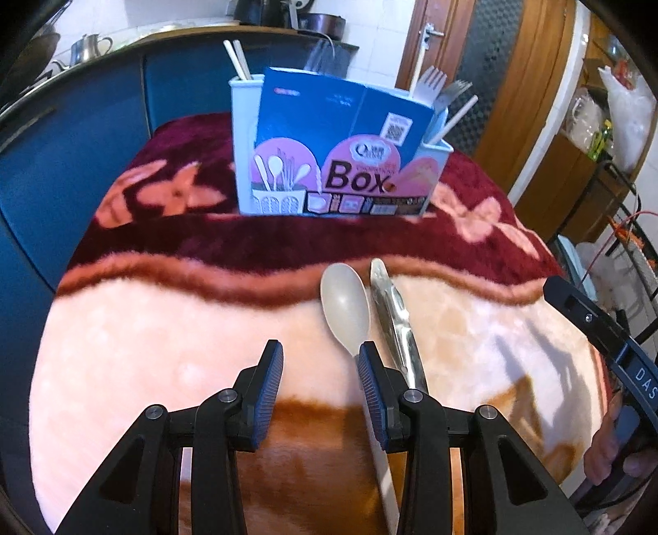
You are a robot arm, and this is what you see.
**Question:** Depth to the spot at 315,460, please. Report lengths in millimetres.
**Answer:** 103 millimetres

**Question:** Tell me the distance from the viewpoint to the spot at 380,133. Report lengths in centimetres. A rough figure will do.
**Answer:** 15 centimetres

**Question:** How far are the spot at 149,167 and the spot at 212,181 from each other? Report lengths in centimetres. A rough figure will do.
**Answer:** 11 centimetres

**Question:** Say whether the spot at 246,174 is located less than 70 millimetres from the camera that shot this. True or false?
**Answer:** False

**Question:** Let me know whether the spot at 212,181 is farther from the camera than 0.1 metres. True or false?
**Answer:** True

